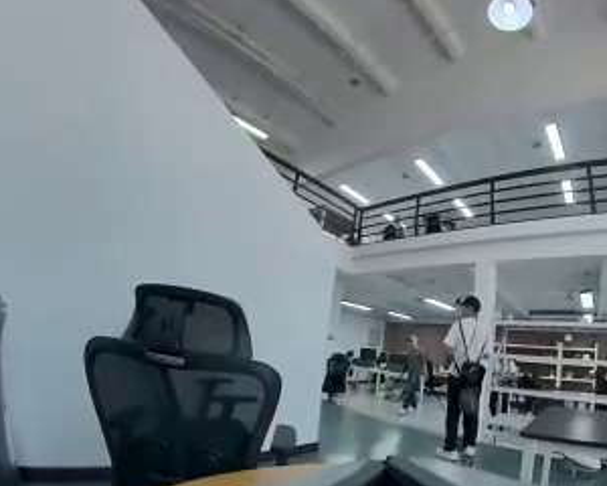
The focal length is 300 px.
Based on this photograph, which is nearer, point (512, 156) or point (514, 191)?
point (514, 191)

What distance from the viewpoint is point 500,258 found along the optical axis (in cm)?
326.7

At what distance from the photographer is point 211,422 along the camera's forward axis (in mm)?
713

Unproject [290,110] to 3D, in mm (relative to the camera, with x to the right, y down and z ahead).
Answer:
(-321, -2602, 6083)

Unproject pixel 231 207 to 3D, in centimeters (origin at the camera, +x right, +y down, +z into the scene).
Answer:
(-53.1, -26.5, 235.3)

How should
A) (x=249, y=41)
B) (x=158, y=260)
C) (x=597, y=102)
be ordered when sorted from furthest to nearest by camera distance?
1. (x=249, y=41)
2. (x=597, y=102)
3. (x=158, y=260)

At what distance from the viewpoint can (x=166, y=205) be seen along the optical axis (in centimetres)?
203.2

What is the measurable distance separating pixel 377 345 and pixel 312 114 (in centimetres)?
488.9

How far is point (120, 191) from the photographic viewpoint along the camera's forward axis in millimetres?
1844

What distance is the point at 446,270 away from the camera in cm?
405.4

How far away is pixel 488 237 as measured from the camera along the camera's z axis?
11.128ft

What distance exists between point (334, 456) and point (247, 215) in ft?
7.316

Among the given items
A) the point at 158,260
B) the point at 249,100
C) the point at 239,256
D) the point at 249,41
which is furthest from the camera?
the point at 249,100

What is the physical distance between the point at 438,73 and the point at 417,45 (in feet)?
1.961

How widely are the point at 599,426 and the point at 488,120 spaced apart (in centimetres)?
452.5

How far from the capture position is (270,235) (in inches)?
100.37

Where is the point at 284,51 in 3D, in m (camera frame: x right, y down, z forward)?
(-0.440, -3.222, 5.036)

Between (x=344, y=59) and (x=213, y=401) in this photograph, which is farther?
(x=344, y=59)

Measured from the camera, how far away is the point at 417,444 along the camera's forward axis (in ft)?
8.874

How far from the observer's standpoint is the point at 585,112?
3460 mm

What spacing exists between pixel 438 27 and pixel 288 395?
5299mm

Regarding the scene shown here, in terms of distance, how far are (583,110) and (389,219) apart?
3.705 m

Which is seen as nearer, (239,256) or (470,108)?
(239,256)
